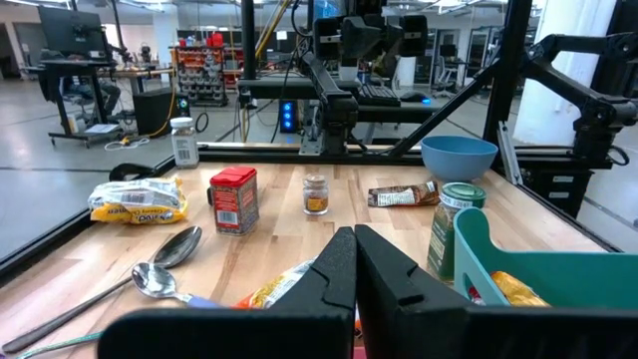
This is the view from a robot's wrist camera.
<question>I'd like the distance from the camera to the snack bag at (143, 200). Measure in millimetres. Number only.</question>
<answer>474</answer>
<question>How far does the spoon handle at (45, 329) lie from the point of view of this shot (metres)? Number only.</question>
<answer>0.295</answer>
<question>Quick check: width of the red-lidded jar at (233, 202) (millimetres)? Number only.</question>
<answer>66</answer>
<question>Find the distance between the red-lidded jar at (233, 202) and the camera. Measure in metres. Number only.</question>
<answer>0.440</answer>
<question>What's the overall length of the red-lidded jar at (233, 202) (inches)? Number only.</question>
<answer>3.7</answer>
